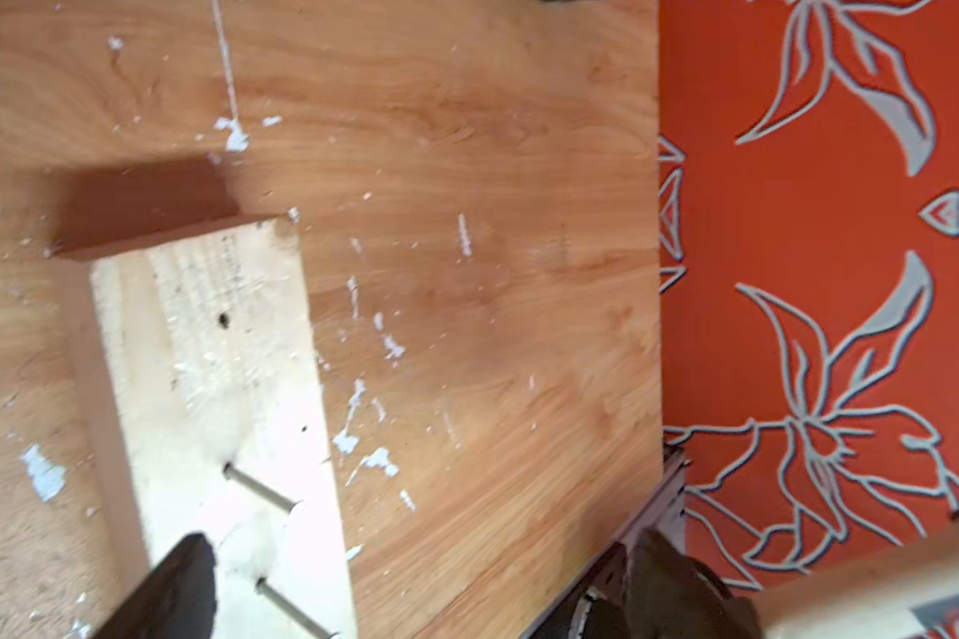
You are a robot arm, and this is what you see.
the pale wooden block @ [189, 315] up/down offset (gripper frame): down by 2.5 centimeters
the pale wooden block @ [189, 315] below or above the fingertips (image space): above
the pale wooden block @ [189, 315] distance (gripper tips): 13.5 centimeters
